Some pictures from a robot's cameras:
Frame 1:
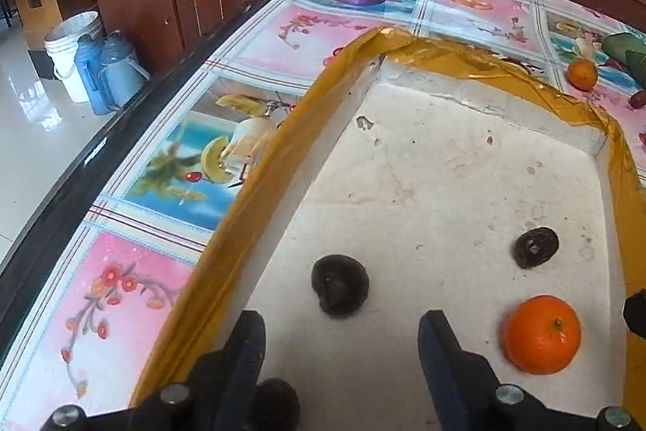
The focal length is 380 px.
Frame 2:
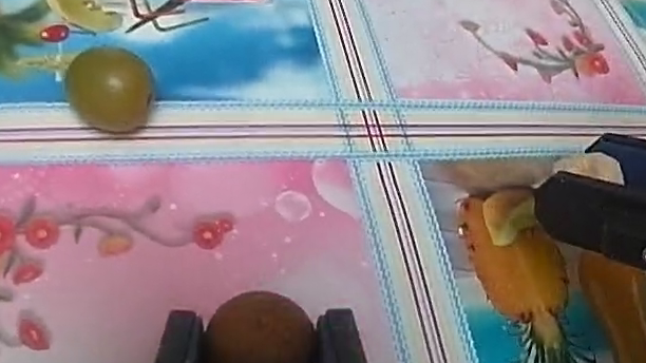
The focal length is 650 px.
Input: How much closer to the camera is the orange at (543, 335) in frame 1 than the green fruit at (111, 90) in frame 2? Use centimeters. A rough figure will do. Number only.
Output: 3
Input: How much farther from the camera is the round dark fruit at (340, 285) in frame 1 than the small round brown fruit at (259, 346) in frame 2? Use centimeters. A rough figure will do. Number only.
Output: 4
